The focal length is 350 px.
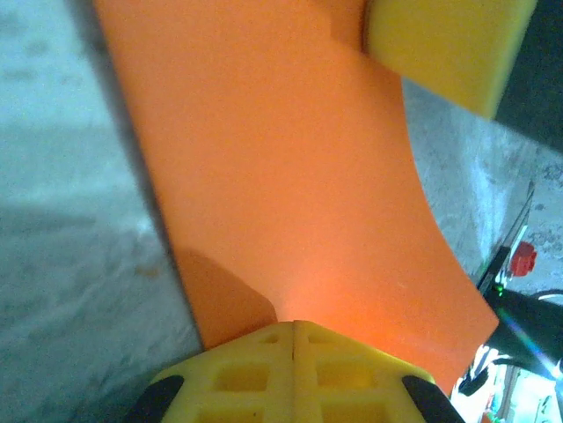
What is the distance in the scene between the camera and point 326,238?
101mm

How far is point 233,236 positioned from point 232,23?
4.1cm

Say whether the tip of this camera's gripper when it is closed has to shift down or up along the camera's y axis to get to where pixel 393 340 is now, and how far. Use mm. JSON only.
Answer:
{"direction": "down", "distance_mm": 23}

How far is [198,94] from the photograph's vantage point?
6.0 cm

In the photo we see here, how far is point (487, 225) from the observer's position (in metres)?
0.31

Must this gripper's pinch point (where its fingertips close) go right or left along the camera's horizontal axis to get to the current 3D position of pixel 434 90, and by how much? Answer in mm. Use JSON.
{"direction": "right", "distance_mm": 37}

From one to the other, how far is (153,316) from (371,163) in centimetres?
8.0

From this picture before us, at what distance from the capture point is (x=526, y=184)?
460 millimetres

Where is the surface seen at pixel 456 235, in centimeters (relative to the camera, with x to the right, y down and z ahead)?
(11.2, 1.6, 22.5)

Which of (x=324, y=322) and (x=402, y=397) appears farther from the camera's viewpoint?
(x=324, y=322)

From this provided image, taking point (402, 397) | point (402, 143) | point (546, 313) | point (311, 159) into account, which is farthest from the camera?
point (546, 313)

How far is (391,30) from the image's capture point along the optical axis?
0.09 metres

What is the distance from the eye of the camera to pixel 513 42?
0.07 meters

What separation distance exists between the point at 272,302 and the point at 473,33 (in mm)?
77

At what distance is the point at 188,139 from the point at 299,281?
0.05m

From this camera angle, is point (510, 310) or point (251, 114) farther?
point (510, 310)

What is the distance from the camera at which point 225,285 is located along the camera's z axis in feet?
0.24

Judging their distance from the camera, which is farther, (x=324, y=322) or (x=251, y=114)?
(x=324, y=322)

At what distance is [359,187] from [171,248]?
0.07 m

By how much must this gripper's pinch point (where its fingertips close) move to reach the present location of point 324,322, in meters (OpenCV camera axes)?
(0.011, 0.000, 0.015)

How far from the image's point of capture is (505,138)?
0.28 meters

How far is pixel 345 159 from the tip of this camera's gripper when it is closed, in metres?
0.05

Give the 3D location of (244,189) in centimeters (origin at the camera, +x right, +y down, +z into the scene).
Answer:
(-0.9, -0.5, 7.3)

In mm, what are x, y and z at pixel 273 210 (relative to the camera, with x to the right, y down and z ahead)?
(-3, 0, 81)

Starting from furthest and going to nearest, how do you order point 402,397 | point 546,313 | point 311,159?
point 546,313 > point 311,159 > point 402,397

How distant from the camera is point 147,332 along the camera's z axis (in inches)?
2.52

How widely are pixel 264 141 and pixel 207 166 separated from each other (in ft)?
0.05
